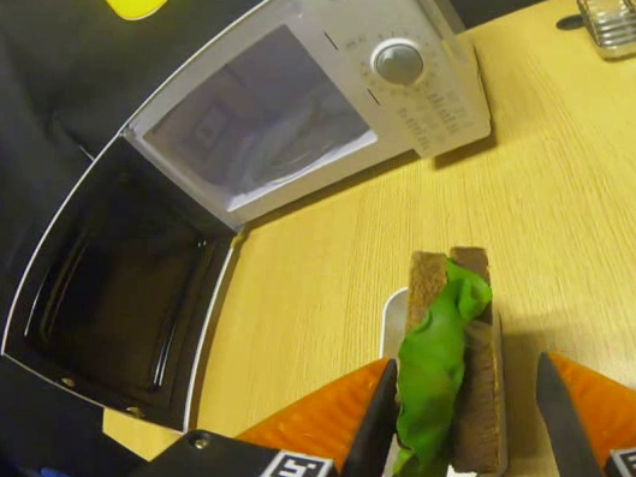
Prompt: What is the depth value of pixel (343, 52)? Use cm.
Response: 30.3

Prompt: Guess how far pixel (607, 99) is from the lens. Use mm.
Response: 298

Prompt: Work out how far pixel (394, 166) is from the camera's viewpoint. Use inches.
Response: 18.2

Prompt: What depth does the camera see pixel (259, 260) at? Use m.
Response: 0.532

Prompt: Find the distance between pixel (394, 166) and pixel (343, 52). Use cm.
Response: 19.6

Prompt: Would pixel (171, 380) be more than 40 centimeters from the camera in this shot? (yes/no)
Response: yes

